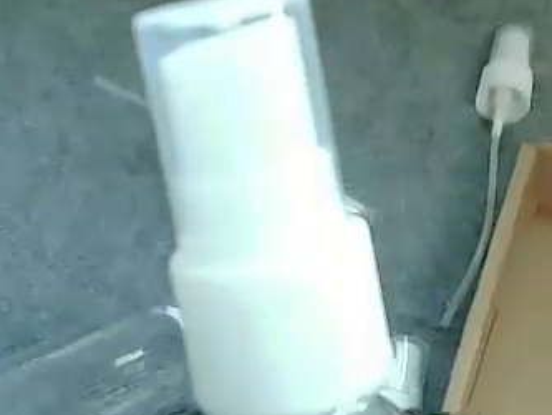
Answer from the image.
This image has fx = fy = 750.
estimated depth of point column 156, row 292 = 0.31m
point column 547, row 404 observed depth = 0.25m
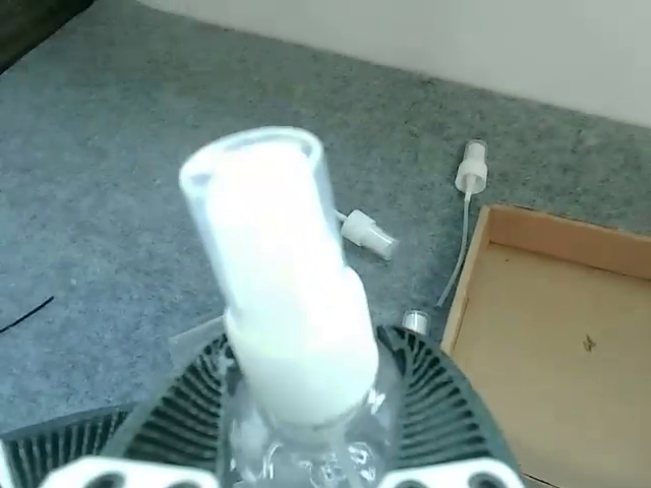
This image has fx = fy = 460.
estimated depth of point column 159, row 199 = 0.40m
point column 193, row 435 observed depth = 0.08m
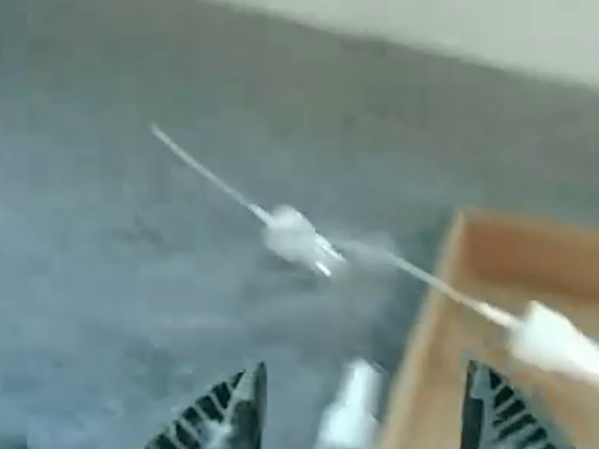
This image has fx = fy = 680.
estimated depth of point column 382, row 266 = 0.32m
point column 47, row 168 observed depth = 0.40m
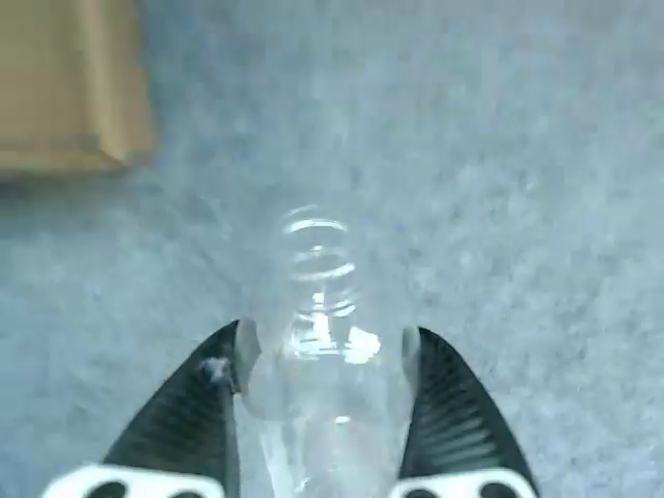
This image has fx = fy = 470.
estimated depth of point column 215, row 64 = 0.18m
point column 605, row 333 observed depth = 0.22m
